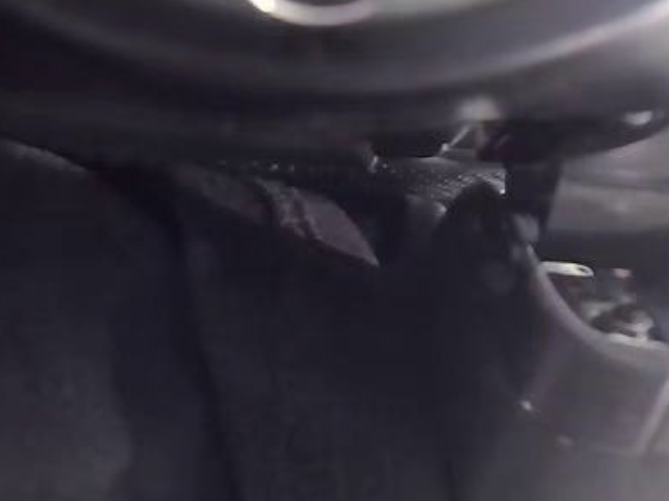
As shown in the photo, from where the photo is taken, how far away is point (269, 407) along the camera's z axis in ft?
0.211

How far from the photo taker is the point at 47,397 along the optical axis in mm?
62

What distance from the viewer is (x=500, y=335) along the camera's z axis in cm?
5.9

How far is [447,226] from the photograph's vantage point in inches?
2.77

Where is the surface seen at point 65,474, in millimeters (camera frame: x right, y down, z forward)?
(-33, 28, 60)

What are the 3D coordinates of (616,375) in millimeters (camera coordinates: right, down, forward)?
(28, 13, 51)

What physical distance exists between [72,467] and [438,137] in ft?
0.196

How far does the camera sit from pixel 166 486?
6.3cm

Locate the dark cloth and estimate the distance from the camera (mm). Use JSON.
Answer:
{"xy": [17, 421], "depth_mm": 60}

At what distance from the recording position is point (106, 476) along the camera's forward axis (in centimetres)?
6.2

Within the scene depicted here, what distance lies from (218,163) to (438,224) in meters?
0.031

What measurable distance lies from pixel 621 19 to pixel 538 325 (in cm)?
3.0

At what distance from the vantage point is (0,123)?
0.061 meters

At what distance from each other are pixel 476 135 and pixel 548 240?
0.050ft

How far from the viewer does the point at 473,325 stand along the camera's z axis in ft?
0.208
